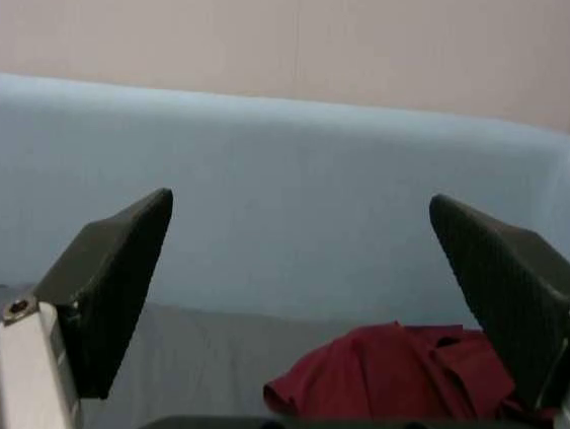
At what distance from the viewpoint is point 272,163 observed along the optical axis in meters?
0.72

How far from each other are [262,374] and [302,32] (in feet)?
1.91

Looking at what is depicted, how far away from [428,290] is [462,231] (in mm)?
728

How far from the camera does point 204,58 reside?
79.0cm

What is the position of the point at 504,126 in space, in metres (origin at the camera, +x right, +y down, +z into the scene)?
(0.498, -0.150, 0.755)

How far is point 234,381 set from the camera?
55.3 centimetres

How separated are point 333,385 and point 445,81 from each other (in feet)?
2.11

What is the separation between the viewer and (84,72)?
0.78 m

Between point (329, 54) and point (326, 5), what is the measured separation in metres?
0.08

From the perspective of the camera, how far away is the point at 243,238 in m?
0.74

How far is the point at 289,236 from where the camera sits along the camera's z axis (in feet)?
2.44

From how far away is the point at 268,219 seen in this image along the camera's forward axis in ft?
2.41

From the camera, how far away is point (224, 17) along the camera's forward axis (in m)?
0.77

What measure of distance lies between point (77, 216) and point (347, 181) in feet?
2.00

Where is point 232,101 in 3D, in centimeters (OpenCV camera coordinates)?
(-11.7, -18.7, 72.0)

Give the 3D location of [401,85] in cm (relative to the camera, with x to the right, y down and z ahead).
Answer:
(29.0, -24.1, 82.4)

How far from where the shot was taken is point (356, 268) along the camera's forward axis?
29.93 inches

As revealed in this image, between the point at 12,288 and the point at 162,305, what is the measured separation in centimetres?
33.8
